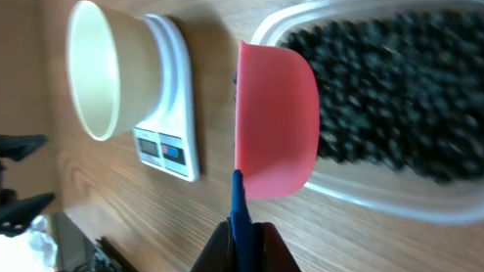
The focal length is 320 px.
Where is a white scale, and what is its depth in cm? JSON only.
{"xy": [165, 131], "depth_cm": 43.2}
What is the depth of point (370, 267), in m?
0.261
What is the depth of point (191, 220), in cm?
46.5
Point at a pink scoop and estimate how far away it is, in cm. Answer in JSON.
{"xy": [261, 116], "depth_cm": 12.6}
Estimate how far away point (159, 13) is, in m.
0.445
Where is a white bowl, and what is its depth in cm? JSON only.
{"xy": [119, 104], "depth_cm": 33.9}
